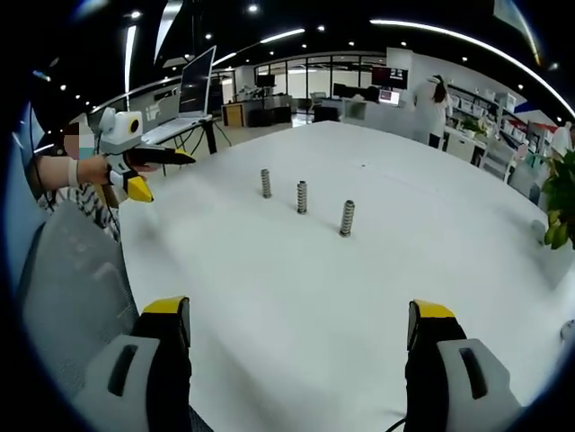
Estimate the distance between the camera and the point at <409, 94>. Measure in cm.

195.6 centimetres

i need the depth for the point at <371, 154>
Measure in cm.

57.5 centimetres

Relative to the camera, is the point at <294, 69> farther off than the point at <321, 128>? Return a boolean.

true

